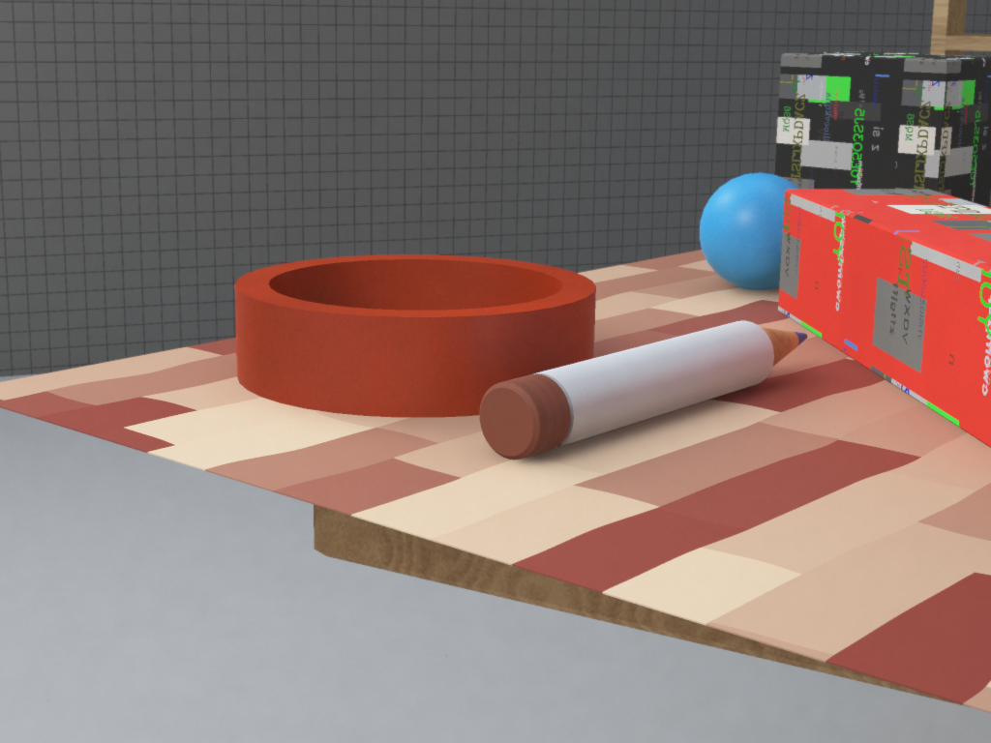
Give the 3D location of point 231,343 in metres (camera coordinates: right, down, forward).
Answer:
(-0.074, -0.008, 0.450)

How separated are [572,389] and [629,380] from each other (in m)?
0.020

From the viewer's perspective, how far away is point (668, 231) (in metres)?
3.529

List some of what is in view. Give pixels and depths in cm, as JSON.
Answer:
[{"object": "ball", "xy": [746, 230], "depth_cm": 52.7}]

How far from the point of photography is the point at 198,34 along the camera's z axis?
304.4 cm

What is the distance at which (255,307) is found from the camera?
38.8 cm

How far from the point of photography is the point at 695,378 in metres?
0.377

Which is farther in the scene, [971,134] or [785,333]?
[971,134]

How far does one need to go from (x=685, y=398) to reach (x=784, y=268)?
13.9cm

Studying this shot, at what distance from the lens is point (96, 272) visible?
120.70 inches

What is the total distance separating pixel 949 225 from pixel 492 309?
13.0cm

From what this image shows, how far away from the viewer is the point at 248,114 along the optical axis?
3.113m

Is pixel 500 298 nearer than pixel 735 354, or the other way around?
pixel 735 354

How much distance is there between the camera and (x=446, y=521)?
300 millimetres

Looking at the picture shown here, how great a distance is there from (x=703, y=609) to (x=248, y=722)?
55.74 inches

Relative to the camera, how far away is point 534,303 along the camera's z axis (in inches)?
15.26

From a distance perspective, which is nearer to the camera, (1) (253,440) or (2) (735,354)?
(1) (253,440)

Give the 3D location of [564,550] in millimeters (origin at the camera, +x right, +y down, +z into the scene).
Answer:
(12, 32, 285)
